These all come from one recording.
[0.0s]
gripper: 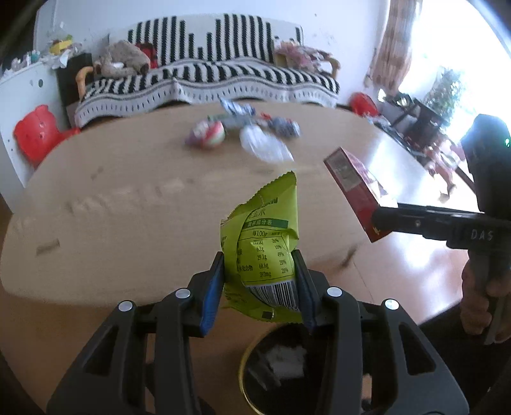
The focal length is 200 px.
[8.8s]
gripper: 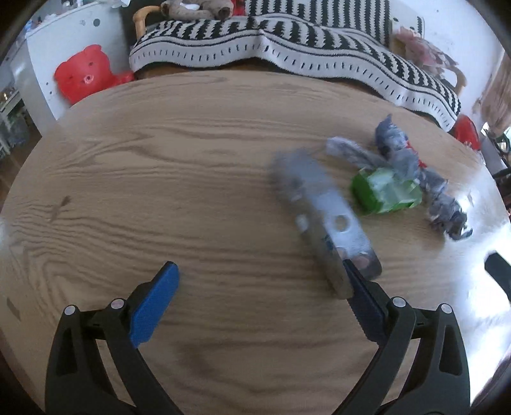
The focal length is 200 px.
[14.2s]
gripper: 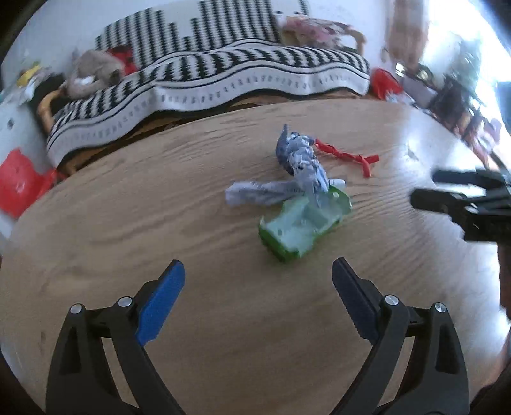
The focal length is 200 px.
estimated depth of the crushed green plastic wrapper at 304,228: 12.8 cm
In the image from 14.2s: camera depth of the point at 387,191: 18.0 cm
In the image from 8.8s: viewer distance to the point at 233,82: 24.8 cm
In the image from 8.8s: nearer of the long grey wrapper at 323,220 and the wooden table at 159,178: the long grey wrapper
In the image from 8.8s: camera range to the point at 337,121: 21.0 cm
